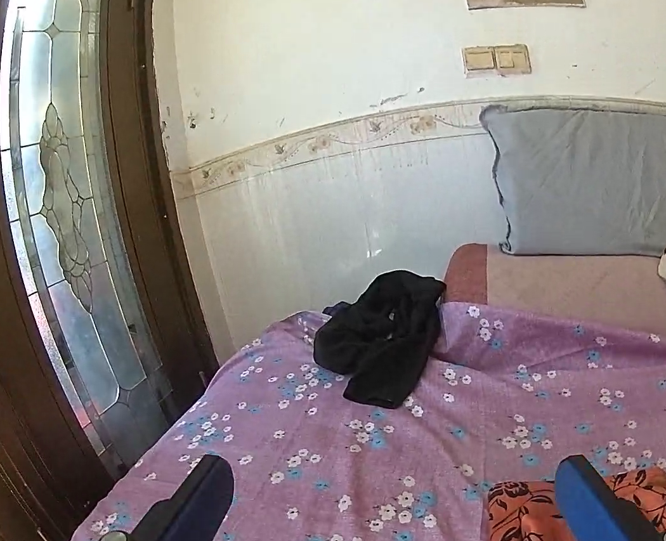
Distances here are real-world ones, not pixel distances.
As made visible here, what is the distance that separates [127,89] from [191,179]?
0.419m

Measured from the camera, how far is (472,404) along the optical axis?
0.621 m

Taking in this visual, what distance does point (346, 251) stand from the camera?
116.6 cm

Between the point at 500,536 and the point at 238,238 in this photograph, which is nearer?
the point at 500,536

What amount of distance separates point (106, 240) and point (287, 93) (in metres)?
0.675

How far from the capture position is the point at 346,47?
3.314ft

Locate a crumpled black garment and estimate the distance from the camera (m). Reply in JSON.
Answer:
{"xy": [380, 343], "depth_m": 0.764}

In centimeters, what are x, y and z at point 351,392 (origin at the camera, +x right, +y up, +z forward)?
(3.3, -23.1, 71.4)

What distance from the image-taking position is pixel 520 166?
0.813m

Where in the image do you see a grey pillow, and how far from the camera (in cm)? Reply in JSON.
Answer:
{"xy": [595, 178], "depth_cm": 73.9}

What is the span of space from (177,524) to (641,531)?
10.9 centimetres

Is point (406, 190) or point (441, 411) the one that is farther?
point (406, 190)

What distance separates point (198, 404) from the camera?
0.829 m

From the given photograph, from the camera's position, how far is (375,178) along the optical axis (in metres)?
1.075

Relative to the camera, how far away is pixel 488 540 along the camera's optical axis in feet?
1.128

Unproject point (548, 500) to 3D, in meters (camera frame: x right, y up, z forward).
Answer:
(0.250, -0.263, 0.346)

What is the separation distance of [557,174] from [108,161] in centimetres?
120.9

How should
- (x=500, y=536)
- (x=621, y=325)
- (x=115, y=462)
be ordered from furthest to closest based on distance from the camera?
1. (x=115, y=462)
2. (x=621, y=325)
3. (x=500, y=536)

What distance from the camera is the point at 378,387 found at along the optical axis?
2.335 feet
